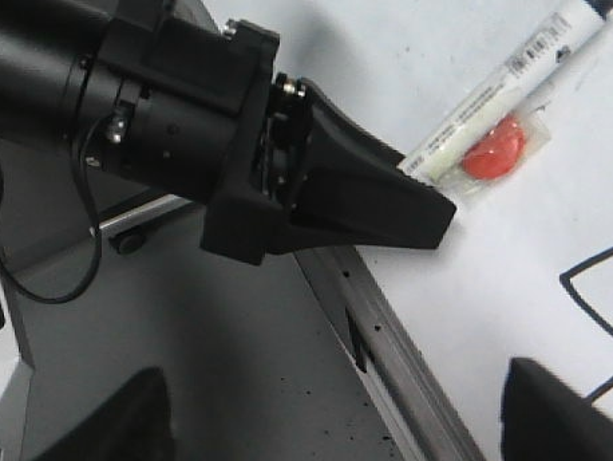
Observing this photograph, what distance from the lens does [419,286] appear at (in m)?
0.29

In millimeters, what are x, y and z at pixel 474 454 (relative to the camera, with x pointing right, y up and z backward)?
(68, -91, -264)

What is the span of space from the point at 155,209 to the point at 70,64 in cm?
120.6

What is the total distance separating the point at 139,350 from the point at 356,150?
46.38 inches

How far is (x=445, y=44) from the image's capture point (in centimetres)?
29.4

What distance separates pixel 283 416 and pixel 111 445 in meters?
1.17

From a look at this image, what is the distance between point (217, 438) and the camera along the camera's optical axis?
48.00 inches

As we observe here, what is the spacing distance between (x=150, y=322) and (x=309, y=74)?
108.0cm

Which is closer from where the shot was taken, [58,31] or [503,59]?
[58,31]

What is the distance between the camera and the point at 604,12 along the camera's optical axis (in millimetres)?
232

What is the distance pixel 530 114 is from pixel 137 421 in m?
0.21

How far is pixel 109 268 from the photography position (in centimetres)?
143.3

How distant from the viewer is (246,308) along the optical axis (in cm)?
132.6

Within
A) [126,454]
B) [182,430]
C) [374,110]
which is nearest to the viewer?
[126,454]

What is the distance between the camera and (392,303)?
30.2 cm

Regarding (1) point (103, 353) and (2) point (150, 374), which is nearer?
(2) point (150, 374)

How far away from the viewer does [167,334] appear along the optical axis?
1.33m

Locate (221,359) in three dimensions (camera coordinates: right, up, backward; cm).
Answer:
(-16.5, -25.2, -128.8)

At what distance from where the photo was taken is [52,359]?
4.442 ft

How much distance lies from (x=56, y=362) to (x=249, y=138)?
1275 millimetres

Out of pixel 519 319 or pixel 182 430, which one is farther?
pixel 182 430

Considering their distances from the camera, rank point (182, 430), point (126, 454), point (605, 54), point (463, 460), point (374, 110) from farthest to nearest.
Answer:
point (182, 430) > point (374, 110) > point (463, 460) > point (605, 54) > point (126, 454)

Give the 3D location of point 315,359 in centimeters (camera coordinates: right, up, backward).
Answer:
(1.7, -24.8, -125.7)
